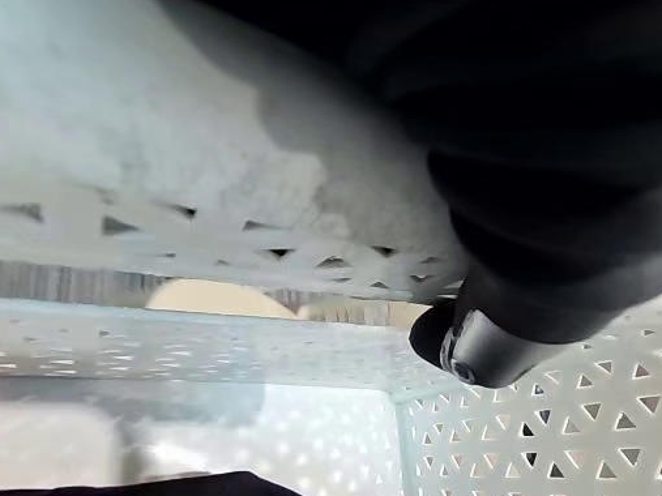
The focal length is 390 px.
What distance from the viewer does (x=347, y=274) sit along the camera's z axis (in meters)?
0.085

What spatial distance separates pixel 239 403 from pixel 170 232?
0.204 meters

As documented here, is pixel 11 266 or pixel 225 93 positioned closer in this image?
pixel 225 93

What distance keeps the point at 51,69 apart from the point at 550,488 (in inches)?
8.44

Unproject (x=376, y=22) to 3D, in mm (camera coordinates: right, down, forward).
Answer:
(4, -21, 38)

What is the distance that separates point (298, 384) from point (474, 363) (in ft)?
0.645

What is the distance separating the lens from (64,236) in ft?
0.219

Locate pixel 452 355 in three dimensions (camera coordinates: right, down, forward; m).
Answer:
(0.028, 0.025, 0.088)

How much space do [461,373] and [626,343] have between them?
0.319ft

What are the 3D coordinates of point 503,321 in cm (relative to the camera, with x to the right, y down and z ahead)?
(3.0, 1.3, 6.5)

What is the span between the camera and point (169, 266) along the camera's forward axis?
2.97 inches

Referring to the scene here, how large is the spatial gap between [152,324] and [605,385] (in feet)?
0.581

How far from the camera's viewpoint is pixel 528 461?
175 millimetres

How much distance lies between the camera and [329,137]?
0.052 m

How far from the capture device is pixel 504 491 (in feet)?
0.608

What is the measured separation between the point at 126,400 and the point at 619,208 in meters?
0.243

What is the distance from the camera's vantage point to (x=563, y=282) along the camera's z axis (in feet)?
0.163

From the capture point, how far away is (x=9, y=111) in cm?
4.6

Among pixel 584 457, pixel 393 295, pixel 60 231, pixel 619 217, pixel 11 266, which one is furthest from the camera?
pixel 584 457

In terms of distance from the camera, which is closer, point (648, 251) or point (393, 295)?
point (648, 251)

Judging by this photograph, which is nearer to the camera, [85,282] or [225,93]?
[225,93]

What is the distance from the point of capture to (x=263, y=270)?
3.09 inches

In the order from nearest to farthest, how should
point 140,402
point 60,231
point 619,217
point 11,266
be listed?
point 619,217
point 60,231
point 11,266
point 140,402
